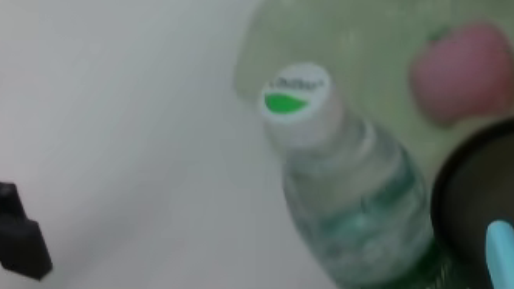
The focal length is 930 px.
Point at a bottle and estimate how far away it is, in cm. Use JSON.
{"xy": [355, 186], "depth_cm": 37.6}
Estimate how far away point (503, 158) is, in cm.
41.9
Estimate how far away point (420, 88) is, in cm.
54.0
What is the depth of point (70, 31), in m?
0.757
